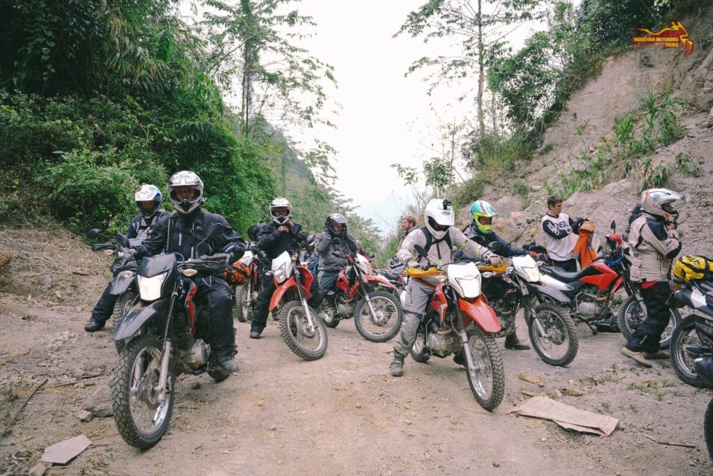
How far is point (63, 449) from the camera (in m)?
3.346
